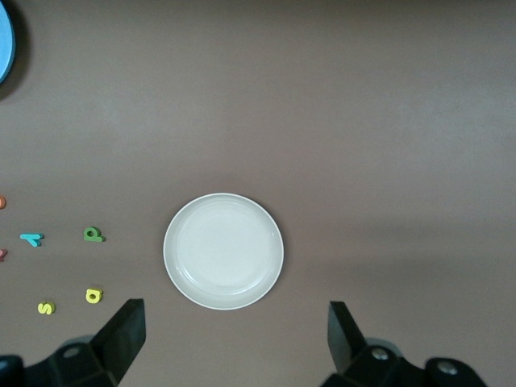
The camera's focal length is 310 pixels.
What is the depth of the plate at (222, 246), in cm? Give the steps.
Physical size ~ 19.7 cm
Edges: (164, 251), (283, 251)
Size in pixels = 283 - 164 = 119 px
Depth = focal length * physical size / size in pixels = 310 * 19.7 / 119 = 51.3 cm
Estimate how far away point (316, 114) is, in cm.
50.8
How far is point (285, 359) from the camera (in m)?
0.556
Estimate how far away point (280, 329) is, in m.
0.550
